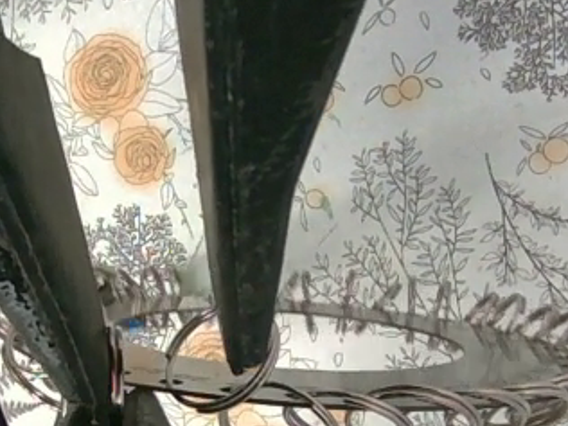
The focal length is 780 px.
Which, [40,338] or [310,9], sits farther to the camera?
[40,338]

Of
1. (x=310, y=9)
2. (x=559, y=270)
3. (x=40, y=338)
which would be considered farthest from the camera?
(x=559, y=270)

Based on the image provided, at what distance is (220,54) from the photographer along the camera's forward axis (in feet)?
0.255

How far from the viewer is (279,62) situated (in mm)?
80

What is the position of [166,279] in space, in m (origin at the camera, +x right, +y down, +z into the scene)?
(-0.054, 0.030, 0.352)

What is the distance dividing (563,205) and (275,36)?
277 millimetres

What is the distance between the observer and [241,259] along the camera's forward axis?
0.101 meters

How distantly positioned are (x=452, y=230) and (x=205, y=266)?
0.104 metres

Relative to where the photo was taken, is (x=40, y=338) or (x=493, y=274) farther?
(x=493, y=274)

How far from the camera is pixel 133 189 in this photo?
1.173ft

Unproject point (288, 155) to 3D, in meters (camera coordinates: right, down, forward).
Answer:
(0.000, -0.006, 0.090)

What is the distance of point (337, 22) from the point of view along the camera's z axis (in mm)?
79

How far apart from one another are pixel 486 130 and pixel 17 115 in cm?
27.1

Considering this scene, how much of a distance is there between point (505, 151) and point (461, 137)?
0.059 ft

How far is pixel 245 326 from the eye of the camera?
0.112 m

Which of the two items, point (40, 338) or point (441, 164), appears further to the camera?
point (441, 164)

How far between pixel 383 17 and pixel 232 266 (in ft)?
0.870

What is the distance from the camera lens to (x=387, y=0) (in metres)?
0.349

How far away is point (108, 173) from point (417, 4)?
149 mm

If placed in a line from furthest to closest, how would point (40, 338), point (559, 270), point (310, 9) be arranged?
point (559, 270)
point (40, 338)
point (310, 9)

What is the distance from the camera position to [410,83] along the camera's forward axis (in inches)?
13.58

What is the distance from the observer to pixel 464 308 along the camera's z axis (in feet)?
1.100

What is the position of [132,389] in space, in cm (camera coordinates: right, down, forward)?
(-2.7, 3.1, 13.3)
